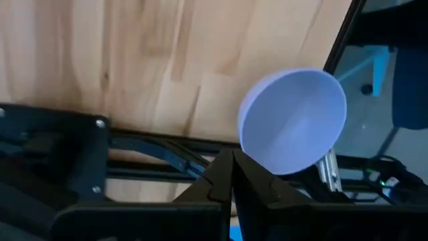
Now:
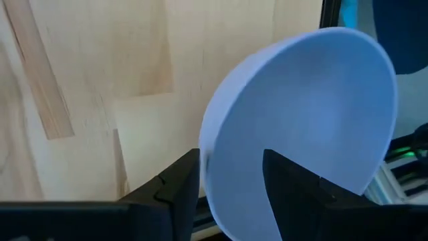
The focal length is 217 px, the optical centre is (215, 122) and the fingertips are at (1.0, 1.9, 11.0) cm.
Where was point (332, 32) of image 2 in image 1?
[317, 72]
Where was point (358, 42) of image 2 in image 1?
[329, 82]
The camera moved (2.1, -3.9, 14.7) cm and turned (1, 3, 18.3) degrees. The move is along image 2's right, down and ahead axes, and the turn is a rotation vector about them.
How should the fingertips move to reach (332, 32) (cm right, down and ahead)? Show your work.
Match in image 1: (317, 72)
Lens distortion: small
Corrected for the turn = (317, 72) rotated by (-1, -3, -18.3) degrees = (284, 50)
Disparity in x = 284 - 332 = -48 px
Pixels from centre = 284 - 215 = 69 px
Depth = (focal length * move right - pixels from centre * move ahead) / disparity = (217 * 2.1 - 69 * 14.7) / (-48) = (455.7 - 1014.3) / (-48) = -558.6 / (-48) = 11.6 cm
Right of the camera = (x - centre x) * depth / focal length = (332 - 215) * 11.6 / 217 = 6.3 cm
Down from the camera = (y - centre y) * depth / focal length = (32 - 122) * 11.6 / 217 = -4.8 cm
Offset = (right, down, depth) - fingertips = (6.3, -4.8, 11.6) - (1.0, 1.9, 11.0) = (5.3, -6.7, 0.6) cm
Between the fingers? no
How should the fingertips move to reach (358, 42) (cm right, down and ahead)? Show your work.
Match in image 1: (329, 82)
Lens distortion: small
Corrected for the turn = (329, 82) rotated by (-1, -3, -18.3) degrees = (298, 56)
Disparity in x = 298 - 358 = -60 px
Pixels from centre = 298 - 215 = 83 px
Depth = (focal length * move right - pixels from centre * move ahead) / disparity = (217 * 2.1 - 83 * 14.7) / (-60) = (455.7 - 1220.1) / (-60) = -764.4 / (-60) = 12.7 cm
Right of the camera = (x - centre x) * depth / focal length = (358 - 215) * 12.7 / 217 = 8.4 cm
Down from the camera = (y - centre y) * depth / focal length = (42 - 122) * 12.7 / 217 = -4.7 cm
Offset = (right, down, depth) - fingertips = (8.4, -4.7, 12.7) - (1.0, 1.9, 11.0) = (7.4, -6.6, 1.7) cm
Between the fingers? no
